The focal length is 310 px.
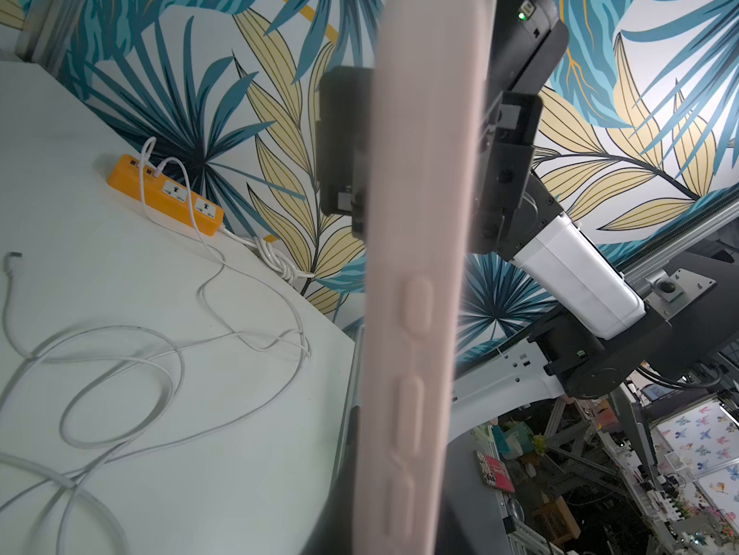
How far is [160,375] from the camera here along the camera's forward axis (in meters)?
0.382

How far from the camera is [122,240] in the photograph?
0.451 meters

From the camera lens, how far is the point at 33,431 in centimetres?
28.3

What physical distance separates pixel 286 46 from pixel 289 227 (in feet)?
0.983

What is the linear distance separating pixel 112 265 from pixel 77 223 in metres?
0.066

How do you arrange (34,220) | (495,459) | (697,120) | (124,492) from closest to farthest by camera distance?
(124,492) < (34,220) < (697,120) < (495,459)

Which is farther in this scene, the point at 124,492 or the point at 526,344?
the point at 526,344

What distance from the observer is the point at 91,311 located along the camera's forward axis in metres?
0.370

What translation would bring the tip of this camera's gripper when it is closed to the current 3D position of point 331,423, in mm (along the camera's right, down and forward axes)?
(-68, 181, 435)

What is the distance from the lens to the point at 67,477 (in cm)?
27.8

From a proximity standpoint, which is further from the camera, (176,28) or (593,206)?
(593,206)

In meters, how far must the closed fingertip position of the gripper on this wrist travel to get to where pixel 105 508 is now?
0.330

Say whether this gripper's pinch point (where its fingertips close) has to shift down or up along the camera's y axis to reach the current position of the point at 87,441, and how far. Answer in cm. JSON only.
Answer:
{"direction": "down", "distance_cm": 9.3}

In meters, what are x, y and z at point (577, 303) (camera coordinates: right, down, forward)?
(0.231, 0.027, 0.331)

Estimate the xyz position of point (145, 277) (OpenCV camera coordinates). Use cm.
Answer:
(-30.4, 0.0, 44.3)

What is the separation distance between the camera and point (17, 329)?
1.038 feet

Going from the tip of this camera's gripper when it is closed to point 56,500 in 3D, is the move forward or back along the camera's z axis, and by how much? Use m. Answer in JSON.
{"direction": "forward", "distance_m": 0.174}

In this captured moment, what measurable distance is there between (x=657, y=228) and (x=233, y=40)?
86.0 cm

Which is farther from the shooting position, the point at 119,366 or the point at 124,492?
the point at 119,366

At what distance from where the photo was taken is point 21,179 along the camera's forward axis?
1.318ft

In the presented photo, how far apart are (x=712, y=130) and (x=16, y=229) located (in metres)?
1.026

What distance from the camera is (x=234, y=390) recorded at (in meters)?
0.440

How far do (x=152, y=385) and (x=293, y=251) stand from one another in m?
0.376

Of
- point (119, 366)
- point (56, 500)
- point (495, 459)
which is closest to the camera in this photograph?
point (56, 500)

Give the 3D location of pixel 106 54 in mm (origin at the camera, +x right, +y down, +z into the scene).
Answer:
(-441, -353, 549)

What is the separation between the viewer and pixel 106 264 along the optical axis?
41.5 cm

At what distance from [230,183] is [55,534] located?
52.4 centimetres
